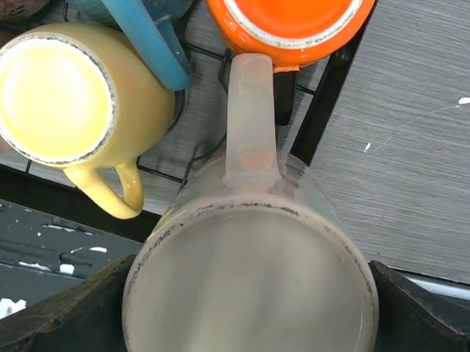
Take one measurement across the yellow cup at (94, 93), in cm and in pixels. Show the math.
Actual span ≈ 7.2 cm
Edges: (46, 165), (129, 43)
Span in the image = √((129 − 46)² + (165 − 43)²) = 148 px
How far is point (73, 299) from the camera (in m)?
0.10
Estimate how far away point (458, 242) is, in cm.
35.3
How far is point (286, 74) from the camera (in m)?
0.21
